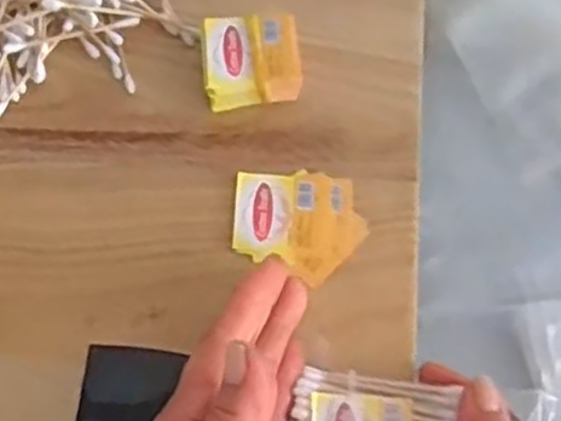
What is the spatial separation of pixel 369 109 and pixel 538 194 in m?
0.110

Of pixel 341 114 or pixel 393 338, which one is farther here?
pixel 341 114

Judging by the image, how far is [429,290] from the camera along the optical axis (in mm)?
441

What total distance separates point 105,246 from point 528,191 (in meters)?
0.230

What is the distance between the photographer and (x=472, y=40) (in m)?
0.469

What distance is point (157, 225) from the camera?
0.395 metres

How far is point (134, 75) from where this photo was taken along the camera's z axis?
0.424 meters

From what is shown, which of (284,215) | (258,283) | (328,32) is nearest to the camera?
(258,283)

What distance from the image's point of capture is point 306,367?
0.370 meters

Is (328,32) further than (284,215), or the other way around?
(328,32)

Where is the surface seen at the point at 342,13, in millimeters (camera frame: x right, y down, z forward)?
(34, -106, 444)

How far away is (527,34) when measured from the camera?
0.469 m

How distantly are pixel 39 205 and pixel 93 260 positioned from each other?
0.039 m

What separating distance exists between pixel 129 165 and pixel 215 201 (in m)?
0.046

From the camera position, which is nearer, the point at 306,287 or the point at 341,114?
the point at 306,287

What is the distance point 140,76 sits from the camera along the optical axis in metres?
0.425

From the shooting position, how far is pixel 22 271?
38.8cm

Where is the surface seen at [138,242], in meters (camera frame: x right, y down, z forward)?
(-0.068, 0.015, 0.393)

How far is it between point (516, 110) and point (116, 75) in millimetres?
221

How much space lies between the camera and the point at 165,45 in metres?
0.431

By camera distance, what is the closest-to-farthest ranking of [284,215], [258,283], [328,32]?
[258,283], [284,215], [328,32]

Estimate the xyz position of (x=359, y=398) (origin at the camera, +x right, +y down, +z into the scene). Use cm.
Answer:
(3.3, 7.9, 36.1)

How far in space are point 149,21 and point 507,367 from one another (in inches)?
9.86
